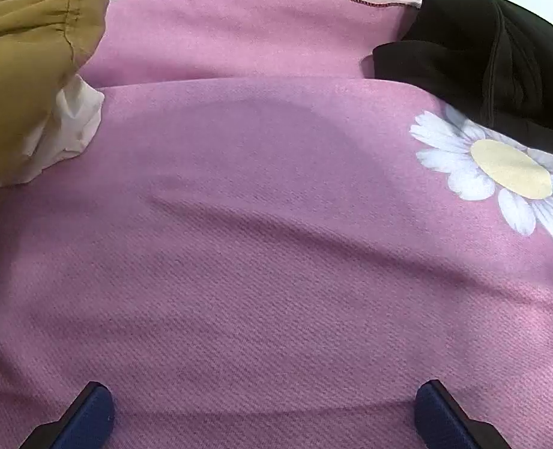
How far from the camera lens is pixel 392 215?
0.166 m

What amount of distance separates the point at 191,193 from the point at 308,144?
0.073 m

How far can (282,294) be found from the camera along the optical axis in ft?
0.439

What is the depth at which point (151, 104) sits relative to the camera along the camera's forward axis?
237 mm

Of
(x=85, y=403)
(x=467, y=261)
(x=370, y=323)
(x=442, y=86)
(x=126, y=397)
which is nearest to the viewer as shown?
(x=85, y=403)

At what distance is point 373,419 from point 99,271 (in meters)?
0.118

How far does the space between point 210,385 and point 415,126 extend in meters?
0.202

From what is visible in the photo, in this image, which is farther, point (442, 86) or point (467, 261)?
point (442, 86)

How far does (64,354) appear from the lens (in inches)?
4.35

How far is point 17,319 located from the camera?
0.119 metres

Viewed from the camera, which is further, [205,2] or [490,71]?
[205,2]

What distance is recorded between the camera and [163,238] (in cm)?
15.2

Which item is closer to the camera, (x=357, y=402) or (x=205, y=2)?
(x=357, y=402)

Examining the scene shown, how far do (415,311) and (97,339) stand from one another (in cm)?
11.8

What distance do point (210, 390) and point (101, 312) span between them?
0.173ft

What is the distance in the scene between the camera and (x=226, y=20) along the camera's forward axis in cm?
28.3

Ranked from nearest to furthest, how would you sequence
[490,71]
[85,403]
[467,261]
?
[85,403]
[467,261]
[490,71]

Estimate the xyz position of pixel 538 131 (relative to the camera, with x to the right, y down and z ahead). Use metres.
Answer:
(0.193, -0.078, 0.218)

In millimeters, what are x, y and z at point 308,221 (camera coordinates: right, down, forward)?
(14, -2, 160)

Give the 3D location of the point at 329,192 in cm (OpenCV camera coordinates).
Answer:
(2.5, -1.5, 17.6)

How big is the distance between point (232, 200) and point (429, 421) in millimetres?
122

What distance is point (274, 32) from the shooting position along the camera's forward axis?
0.945ft

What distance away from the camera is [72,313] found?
123 millimetres
